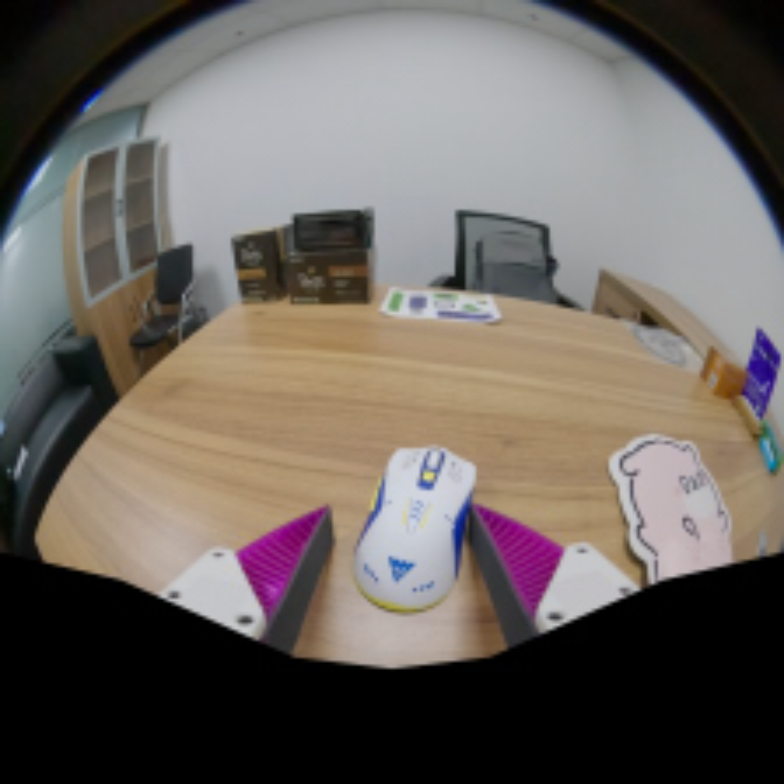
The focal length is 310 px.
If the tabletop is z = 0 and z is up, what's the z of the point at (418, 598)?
18 millimetres
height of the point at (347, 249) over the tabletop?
101 millimetres
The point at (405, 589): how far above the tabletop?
25 millimetres
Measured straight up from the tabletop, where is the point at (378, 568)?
30 millimetres
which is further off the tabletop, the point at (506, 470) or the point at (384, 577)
The point at (384, 577)
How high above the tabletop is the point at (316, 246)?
109 millimetres
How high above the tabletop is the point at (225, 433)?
0 millimetres
